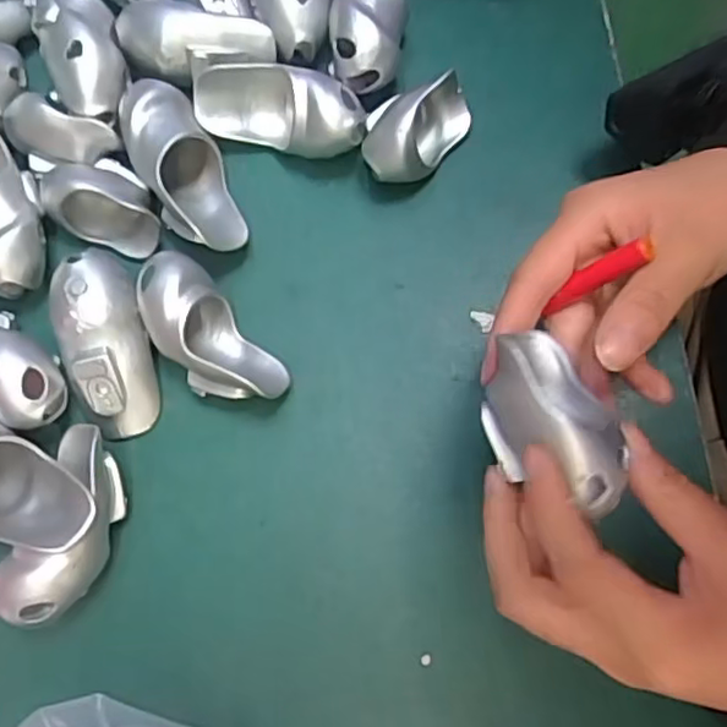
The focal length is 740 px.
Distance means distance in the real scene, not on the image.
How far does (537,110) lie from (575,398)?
174 mm

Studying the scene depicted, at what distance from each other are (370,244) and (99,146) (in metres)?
0.135

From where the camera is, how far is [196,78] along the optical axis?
34.1 cm

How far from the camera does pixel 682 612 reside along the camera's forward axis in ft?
0.680

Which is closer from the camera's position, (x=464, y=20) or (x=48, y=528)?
(x=48, y=528)

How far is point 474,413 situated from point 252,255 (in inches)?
4.96

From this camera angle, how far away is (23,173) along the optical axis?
0.347 metres

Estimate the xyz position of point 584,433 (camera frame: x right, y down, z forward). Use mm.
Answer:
(67, 21, 224)

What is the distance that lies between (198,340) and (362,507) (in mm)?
106

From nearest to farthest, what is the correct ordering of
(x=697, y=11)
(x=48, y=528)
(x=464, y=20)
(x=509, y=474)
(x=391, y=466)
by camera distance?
(x=509, y=474), (x=48, y=528), (x=391, y=466), (x=464, y=20), (x=697, y=11)

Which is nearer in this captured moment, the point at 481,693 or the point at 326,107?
the point at 481,693

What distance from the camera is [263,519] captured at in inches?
12.60

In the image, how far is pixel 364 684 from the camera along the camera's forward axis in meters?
0.301

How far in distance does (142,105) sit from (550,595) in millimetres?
268

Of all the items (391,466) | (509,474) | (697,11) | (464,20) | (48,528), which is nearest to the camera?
(509,474)

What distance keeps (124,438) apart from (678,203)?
24.4 cm

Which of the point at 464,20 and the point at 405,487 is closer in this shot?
the point at 405,487

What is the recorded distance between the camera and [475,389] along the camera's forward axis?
1.077ft

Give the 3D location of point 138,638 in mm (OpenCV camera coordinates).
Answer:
(-93, 114, 307)

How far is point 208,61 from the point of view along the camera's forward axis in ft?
1.122

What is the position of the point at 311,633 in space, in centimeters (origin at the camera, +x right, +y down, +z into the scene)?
(-2.2, 11.2, 30.6)

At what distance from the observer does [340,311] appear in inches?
13.35

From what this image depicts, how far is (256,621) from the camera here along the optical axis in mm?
308
